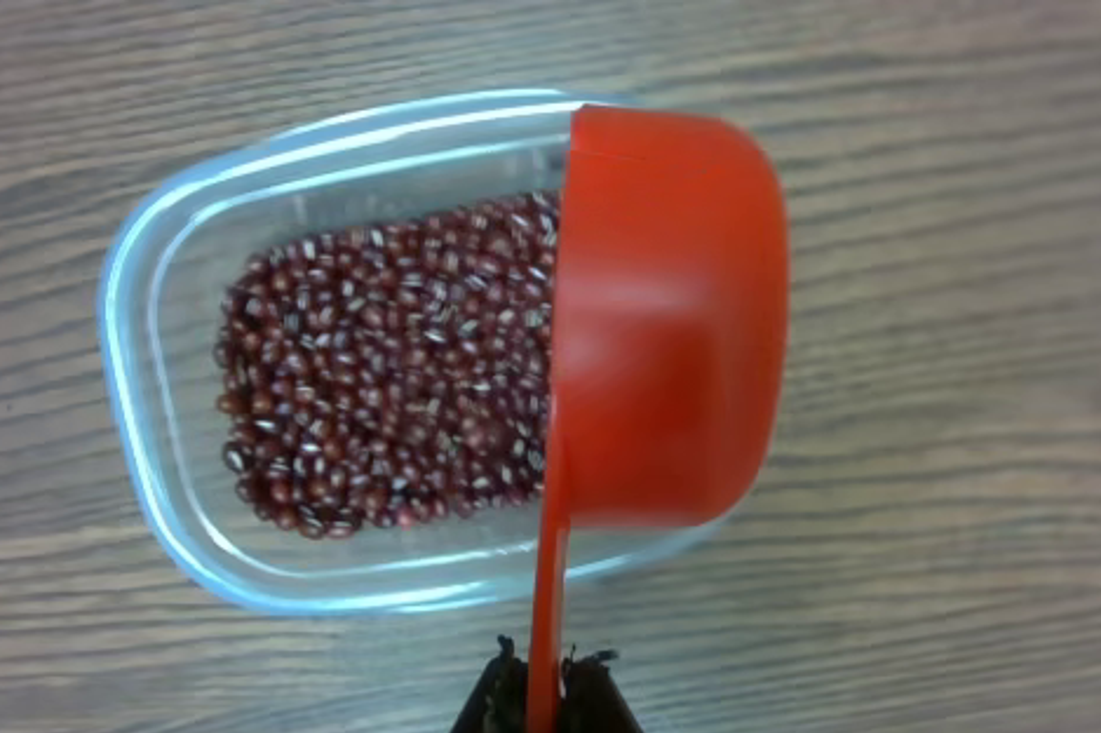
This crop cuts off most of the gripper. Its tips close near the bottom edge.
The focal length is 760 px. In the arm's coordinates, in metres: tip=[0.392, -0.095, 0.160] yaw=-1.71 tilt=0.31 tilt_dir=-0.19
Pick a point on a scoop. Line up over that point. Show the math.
Scoop: pixel (672, 261)
Going straight down, the gripper lands at: (558, 465)
Offset right in the picture ~ 0.014 m
Offset up in the picture ~ 0.053 m
Picture right, in the arm's axes = (cos(yaw), sin(yaw)) = (cos(-1.71), sin(-1.71)) = (-0.139, -0.990)
Picture up, in the arm's axes = (-sin(yaw), cos(yaw)) = (0.990, -0.139)
Move = offset right * picture right + offset up * picture up = 0.014 * (-0.139, -0.990) + 0.053 * (0.990, -0.139) = (0.051, -0.021) m
Goal = tip + move = (0.392, -0.095) + (0.051, -0.021) = (0.443, -0.116) m
Length of the move = sqrt(0.051**2 + (-0.021)**2) = 0.055 m
Already lined up (within 0.02 m)? 0.055 >= 0.02, so no
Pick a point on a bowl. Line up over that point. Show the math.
Bowl: pixel (407, 160)
Going straight down, the gripper lands at: (558, 465)
Offset right in the picture ~ -0.037 m
Offset up in the picture ~ 0.086 m
Picture right, in the arm's axes = (cos(yaw), sin(yaw)) = (cos(-1.71), sin(-1.71)) = (-0.139, -0.990)
Picture up, in the arm's axes = (-sin(yaw), cos(yaw)) = (0.990, -0.139)
Move = offset right * picture right + offset up * picture up = -0.037 * (-0.139, -0.990) + 0.086 * (0.990, -0.139) = (0.090, 0.025) m
Goal = tip + move = (0.392, -0.095) + (0.090, 0.025) = (0.482, -0.070) m
Length of the move = sqrt(0.090**2 + 0.025**2) = 0.093 m
Already lined up (within 0.02 m)? 0.093 >= 0.02, so no
